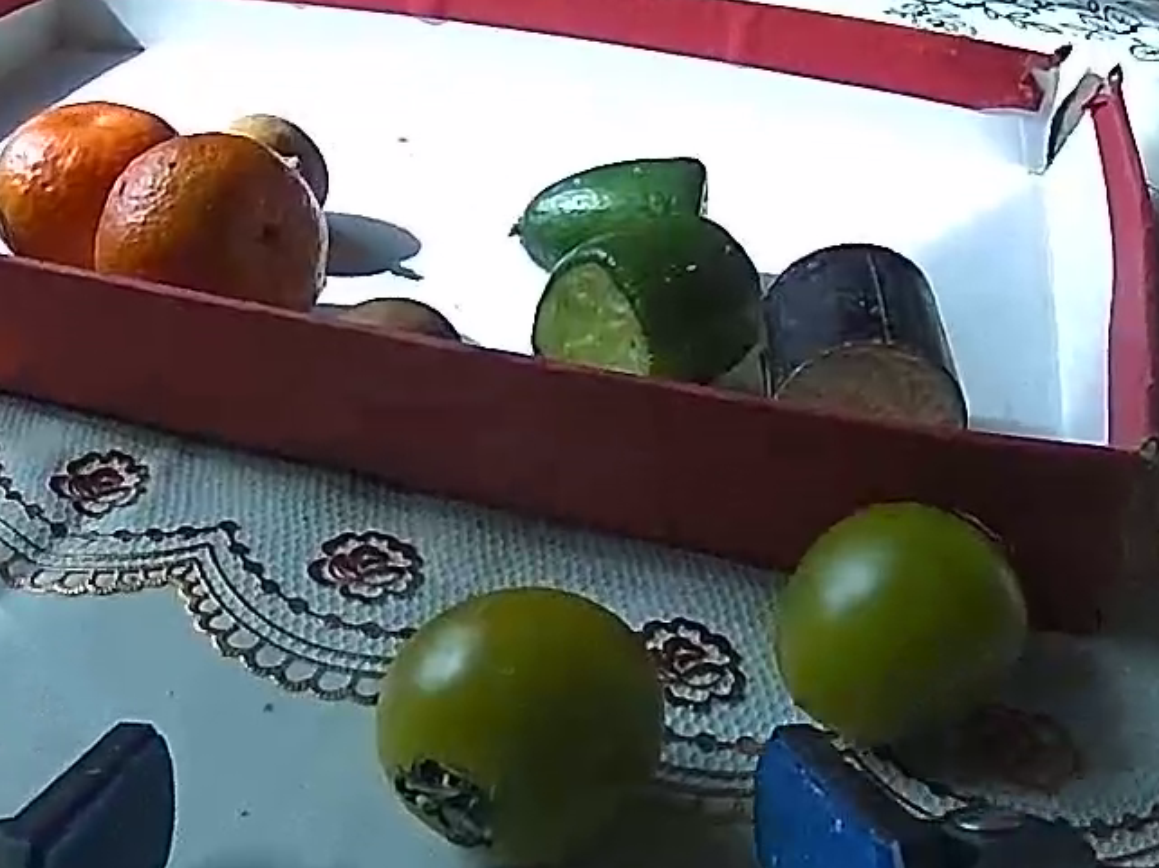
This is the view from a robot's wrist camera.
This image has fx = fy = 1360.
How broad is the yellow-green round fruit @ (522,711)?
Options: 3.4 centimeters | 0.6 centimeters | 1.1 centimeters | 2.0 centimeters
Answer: 3.4 centimeters
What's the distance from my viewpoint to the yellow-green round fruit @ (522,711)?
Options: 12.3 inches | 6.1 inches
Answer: 6.1 inches
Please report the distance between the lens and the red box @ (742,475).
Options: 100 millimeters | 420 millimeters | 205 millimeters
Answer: 205 millimeters
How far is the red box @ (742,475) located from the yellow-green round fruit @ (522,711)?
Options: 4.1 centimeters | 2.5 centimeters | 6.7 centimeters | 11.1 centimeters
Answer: 6.7 centimeters
